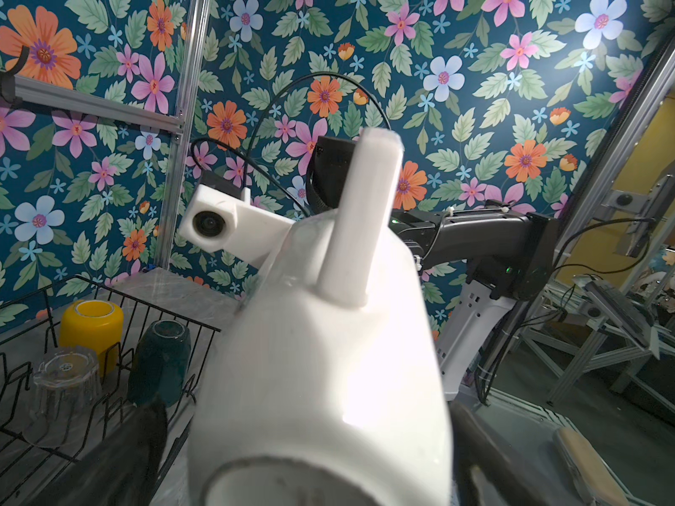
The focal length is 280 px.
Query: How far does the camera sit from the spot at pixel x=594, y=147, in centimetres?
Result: The spot at pixel x=594, y=147 sits about 71.2 cm away.
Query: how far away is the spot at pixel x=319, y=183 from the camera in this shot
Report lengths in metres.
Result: Approximately 0.260 m.
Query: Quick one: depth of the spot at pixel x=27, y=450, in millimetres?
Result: That's 306 mm.
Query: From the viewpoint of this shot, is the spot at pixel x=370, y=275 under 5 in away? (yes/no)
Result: yes
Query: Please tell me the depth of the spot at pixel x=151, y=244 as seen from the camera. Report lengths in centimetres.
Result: The spot at pixel x=151, y=244 sits about 80.1 cm away.
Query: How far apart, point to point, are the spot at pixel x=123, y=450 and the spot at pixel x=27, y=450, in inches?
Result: About 17.7 in, straight-line.
